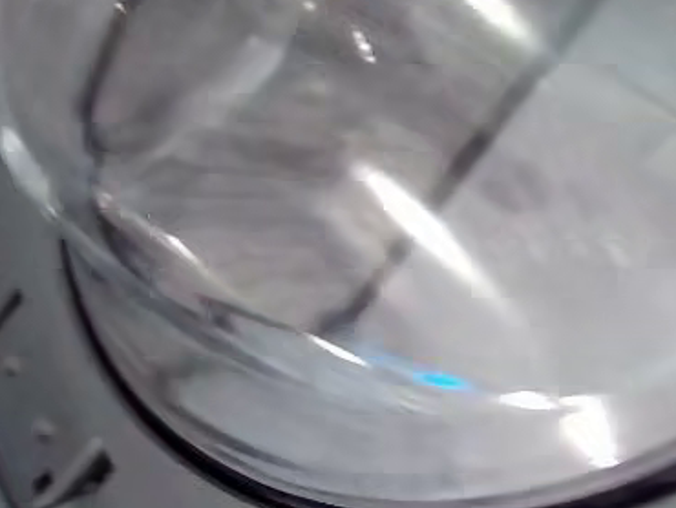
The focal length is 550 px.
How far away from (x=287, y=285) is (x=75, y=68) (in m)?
0.111

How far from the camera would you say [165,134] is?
0.179m

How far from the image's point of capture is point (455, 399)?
226mm

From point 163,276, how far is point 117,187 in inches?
1.51

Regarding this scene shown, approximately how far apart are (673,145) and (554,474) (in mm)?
187

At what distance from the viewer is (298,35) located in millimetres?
197

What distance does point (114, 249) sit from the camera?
143 mm

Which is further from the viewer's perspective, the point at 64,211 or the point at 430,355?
the point at 430,355

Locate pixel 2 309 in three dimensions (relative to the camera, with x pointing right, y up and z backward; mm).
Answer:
(-161, -27, -253)

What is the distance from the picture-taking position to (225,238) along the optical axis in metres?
0.161

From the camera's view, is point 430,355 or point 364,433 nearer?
point 364,433

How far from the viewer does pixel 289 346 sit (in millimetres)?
142

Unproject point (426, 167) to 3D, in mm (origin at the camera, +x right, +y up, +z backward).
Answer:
(34, 34, -214)

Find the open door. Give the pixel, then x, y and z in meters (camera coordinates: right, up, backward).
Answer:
(413, 137), at (0.028, 0.044, -0.210)

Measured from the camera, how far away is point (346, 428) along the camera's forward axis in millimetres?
170

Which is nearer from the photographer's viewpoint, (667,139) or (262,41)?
(262,41)

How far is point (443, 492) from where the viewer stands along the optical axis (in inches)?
7.16

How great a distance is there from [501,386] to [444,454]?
0.061m
